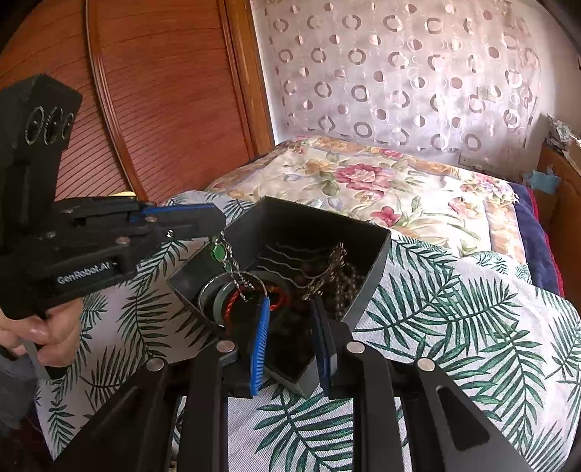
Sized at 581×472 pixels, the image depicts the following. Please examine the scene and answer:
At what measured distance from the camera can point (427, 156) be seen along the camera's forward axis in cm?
158.6

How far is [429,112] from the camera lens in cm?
135.7

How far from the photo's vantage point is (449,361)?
4.95 inches

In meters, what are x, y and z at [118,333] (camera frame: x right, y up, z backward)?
(-0.192, -0.107, -0.189)

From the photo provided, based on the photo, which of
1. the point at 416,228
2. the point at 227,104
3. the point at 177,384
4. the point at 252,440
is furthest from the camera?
the point at 227,104

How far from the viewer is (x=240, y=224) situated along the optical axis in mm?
211

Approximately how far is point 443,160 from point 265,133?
1628 mm

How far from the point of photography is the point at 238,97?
1080mm

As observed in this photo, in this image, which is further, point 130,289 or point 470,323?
point 130,289

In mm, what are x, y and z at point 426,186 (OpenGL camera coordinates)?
(575, 214, -851)

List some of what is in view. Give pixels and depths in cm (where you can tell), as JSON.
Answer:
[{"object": "black open box", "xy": [370, 270]}, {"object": "green stone", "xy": [219, 251]}, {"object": "grey bangle", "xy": [218, 306]}, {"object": "leaf-print cloth", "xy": [461, 330], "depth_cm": 14.1}, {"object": "wooden cabinet", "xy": [159, 97], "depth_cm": 72.3}]

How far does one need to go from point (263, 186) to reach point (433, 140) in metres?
1.471

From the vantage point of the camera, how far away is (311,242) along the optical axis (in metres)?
0.216

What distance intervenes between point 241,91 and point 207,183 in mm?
549

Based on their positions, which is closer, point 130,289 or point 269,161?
point 130,289

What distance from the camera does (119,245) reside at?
0.080m

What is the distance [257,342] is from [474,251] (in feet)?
2.376

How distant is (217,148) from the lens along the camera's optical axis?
1.089 m
